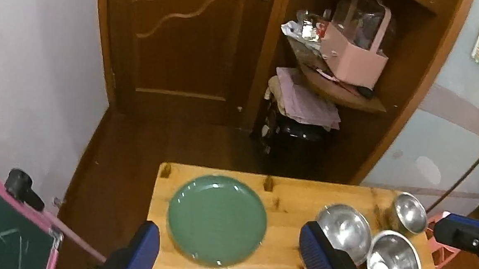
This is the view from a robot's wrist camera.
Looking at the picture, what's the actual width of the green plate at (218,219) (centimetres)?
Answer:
17.4cm
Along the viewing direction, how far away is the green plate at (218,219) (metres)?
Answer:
0.451m
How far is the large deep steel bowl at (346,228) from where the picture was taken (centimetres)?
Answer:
42.6cm
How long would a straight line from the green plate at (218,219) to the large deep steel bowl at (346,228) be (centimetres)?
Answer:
24.1cm
